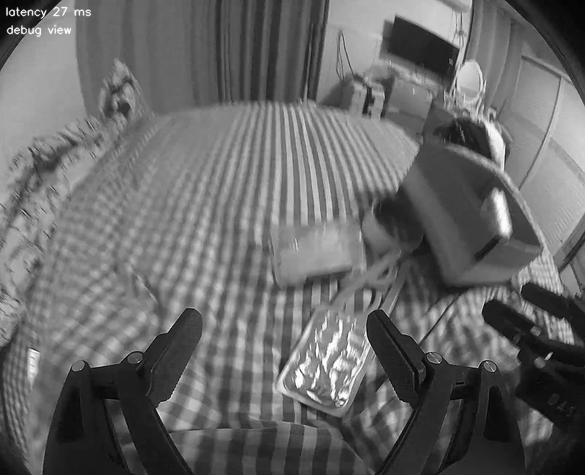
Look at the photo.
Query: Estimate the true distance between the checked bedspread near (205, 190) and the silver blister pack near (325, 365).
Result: 267 millimeters.
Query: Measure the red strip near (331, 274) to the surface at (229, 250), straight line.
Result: 117 millimeters.
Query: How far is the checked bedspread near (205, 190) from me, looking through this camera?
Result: 297 millimeters.
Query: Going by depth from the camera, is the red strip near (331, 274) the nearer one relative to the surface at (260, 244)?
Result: Yep.
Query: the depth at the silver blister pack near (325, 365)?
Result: 182 millimeters.
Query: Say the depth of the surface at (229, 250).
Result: 253 millimeters.
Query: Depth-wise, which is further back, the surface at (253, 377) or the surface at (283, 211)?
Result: The surface at (283, 211).
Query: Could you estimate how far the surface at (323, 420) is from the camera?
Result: 151 millimeters.
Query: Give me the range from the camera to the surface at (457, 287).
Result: 212 millimeters.
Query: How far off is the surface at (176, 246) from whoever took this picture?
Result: 238 millimeters.
